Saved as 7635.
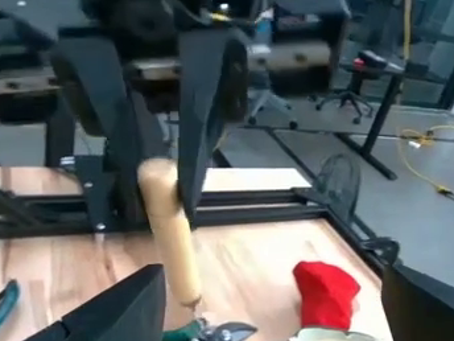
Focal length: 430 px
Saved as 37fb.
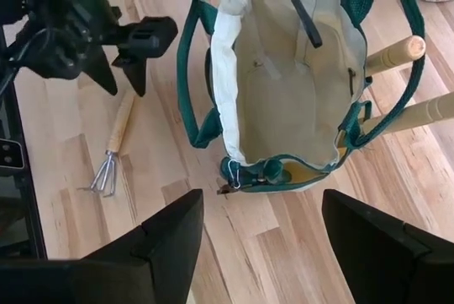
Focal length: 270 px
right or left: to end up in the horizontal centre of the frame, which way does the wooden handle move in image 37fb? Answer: left
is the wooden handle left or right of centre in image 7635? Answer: left
